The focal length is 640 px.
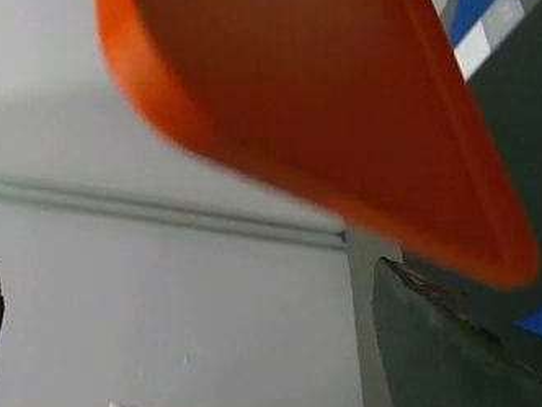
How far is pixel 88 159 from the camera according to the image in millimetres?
855

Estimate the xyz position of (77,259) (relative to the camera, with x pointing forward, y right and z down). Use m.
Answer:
(0.849, -0.265, 0.076)

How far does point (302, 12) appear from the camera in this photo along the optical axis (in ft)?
0.618

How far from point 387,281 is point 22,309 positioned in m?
0.737

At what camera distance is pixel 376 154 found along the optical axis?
0.598 ft

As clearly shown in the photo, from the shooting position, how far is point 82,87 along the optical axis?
761 millimetres

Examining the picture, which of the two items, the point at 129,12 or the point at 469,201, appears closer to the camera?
the point at 129,12

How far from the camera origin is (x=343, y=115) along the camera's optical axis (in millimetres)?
178

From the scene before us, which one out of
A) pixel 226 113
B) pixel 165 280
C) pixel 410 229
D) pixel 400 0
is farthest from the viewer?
pixel 165 280

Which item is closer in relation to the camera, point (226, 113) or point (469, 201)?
point (226, 113)

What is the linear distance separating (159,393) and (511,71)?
52.7 cm

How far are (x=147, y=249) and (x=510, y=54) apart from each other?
0.550 m

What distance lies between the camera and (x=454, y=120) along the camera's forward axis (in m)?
0.257

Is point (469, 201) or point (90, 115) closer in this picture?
point (469, 201)

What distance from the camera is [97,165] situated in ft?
2.841

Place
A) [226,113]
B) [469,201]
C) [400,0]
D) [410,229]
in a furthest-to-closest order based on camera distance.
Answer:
[400,0] → [469,201] → [410,229] → [226,113]

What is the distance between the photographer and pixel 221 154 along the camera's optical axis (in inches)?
4.92

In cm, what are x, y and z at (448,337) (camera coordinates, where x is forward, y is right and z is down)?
(10.9, 2.8, 2.2)

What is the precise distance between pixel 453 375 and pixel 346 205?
0.059 meters

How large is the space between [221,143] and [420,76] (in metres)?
0.147

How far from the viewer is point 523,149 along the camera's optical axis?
477 mm

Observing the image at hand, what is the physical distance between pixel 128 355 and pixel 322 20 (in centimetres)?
66.7

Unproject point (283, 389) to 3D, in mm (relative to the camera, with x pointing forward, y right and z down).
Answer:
(811, 13, 232)
